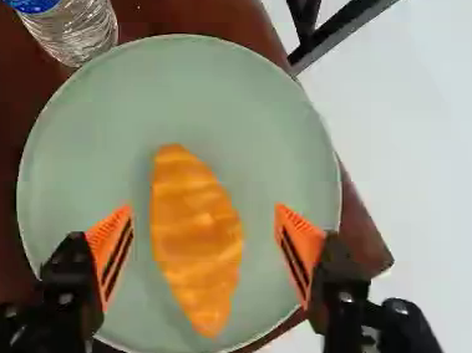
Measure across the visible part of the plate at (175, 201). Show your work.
True span ~ 25.8 cm
Edges: (118, 348), (237, 45)
Span in pixels = sqrt((237 - 118)**2 + (348 - 45)**2) = 326 px
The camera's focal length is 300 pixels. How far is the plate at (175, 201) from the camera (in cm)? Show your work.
Distance = focal length * true span / span in pixels = 300 * 25.8 / 326 = 23.7 cm
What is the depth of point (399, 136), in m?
1.036
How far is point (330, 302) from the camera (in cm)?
11.6
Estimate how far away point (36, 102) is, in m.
0.250
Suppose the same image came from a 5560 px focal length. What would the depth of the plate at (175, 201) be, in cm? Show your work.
Distance = focal length * true span / span in pixels = 5560 * 25.8 / 326 = 440.0 cm
